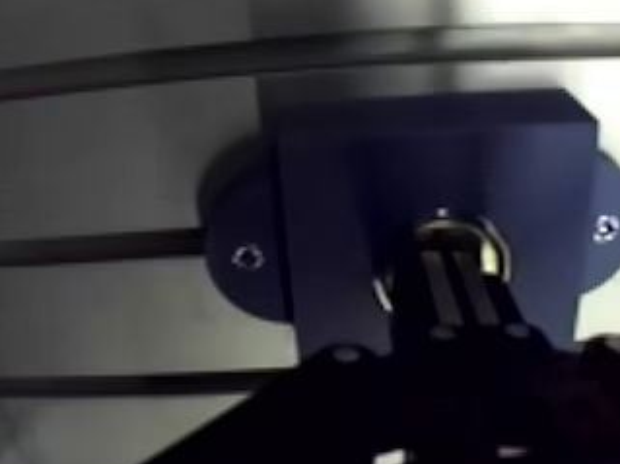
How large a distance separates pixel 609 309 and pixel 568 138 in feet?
0.254

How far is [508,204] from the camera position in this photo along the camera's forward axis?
17.1 cm

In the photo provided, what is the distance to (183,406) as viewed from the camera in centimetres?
23.2

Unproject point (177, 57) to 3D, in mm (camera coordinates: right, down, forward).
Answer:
(-33, -44, 183)

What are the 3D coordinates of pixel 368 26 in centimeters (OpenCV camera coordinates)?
(1.4, -4.9, 17.4)

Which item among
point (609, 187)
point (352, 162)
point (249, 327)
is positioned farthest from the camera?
point (249, 327)

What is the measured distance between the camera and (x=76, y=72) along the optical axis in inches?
7.23

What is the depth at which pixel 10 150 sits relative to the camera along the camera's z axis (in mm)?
188

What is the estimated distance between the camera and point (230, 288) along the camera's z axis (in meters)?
0.198

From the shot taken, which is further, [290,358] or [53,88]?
[290,358]

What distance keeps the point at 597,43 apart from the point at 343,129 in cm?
7.5

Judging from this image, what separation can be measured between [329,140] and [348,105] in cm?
1.8

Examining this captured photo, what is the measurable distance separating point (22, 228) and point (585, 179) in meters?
0.150

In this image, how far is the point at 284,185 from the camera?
0.167 metres

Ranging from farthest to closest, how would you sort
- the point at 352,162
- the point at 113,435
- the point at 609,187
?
the point at 113,435 > the point at 609,187 > the point at 352,162

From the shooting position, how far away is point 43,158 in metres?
0.189

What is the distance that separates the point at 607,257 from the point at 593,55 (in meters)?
0.056

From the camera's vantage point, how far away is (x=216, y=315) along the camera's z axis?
0.702 ft

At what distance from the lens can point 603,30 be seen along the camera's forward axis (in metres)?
0.181

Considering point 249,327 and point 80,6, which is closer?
point 80,6

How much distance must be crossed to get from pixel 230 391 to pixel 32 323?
0.213 ft

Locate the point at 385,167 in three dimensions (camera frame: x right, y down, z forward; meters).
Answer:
(0.017, -0.014, 0.166)
